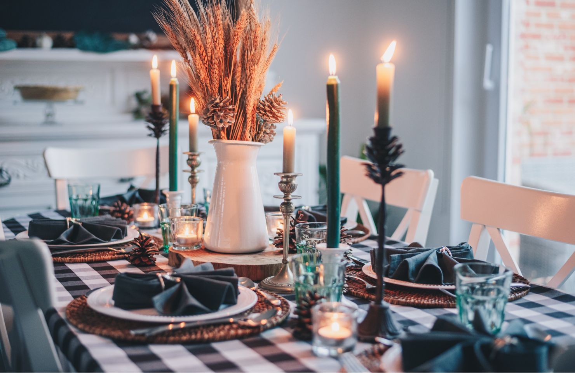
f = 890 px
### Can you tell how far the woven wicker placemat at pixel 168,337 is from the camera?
1.30 m

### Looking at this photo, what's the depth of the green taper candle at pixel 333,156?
1.40 m

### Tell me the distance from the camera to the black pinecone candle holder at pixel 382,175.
1.33 m

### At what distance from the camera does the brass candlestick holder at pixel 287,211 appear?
1.56 m

